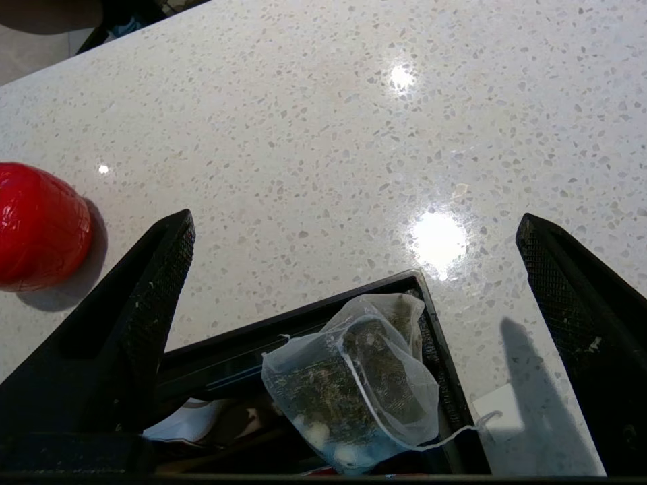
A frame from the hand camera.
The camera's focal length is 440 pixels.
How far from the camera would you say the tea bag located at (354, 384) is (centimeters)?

11.6 cm.

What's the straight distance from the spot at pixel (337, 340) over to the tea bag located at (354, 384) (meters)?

0.012 m.

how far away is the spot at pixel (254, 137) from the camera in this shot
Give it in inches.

10.3 in.

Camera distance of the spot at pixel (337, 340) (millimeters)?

119 mm.

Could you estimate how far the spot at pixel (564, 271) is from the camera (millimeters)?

95 mm.

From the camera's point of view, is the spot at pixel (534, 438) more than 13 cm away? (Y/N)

Y.

